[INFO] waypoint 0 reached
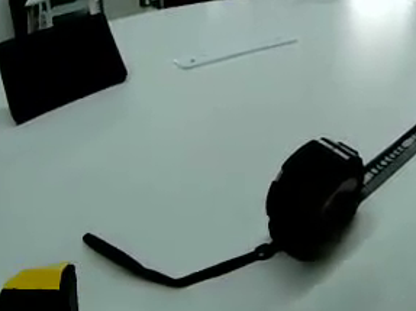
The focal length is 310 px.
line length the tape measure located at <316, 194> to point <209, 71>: 15.8 inches
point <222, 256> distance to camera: 9.9 inches
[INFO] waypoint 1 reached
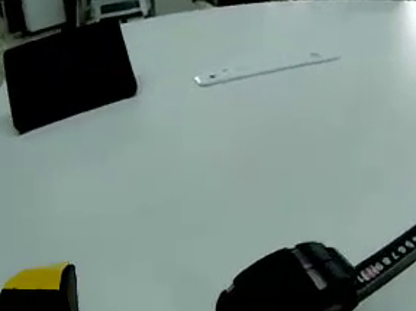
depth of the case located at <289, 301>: 5.6 inches
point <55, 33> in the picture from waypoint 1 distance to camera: 18.6 inches
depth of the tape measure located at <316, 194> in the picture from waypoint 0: 8.1 inches
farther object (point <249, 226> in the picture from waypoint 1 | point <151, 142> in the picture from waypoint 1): point <151, 142> in the picture from waypoint 1
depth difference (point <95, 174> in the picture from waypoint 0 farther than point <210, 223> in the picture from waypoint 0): 2.6 inches
